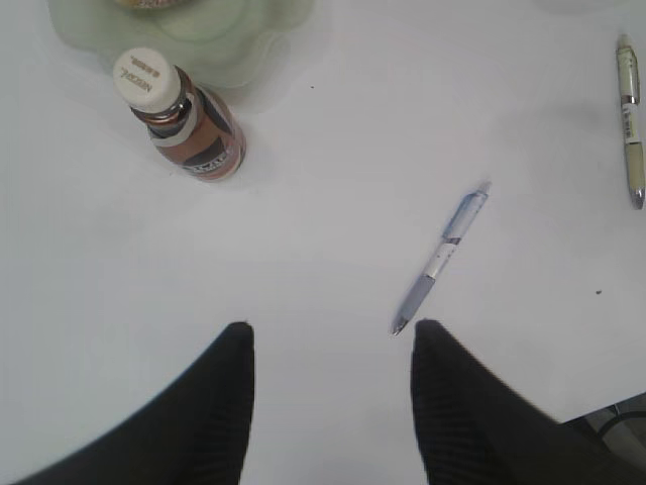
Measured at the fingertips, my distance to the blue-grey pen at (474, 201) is 320 mm.
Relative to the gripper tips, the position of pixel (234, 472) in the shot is lower.
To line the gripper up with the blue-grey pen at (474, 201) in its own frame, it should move 120 mm to the right and 56 mm down.
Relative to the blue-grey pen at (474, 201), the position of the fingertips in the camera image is lower.
